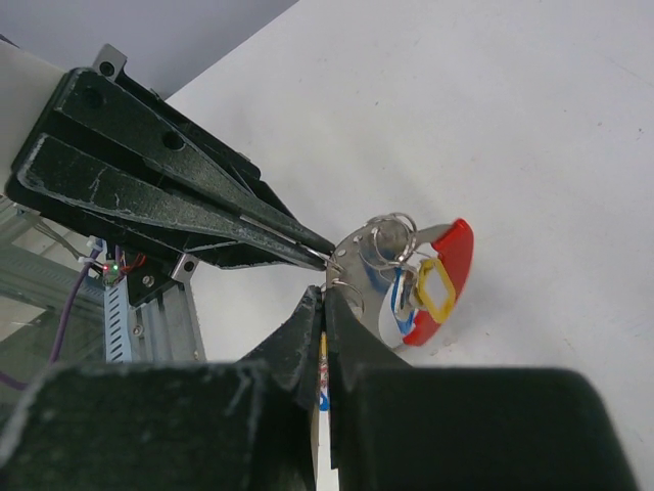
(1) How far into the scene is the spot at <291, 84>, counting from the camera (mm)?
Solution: Roughly 515 mm.
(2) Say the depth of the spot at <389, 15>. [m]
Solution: Somewhere near 0.49 m.
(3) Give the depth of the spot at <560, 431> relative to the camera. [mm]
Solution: Maybe 31 mm.
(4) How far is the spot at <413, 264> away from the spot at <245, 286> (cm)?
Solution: 24 cm
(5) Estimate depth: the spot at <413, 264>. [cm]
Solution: 19 cm or so.
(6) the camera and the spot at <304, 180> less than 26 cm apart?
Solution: No.
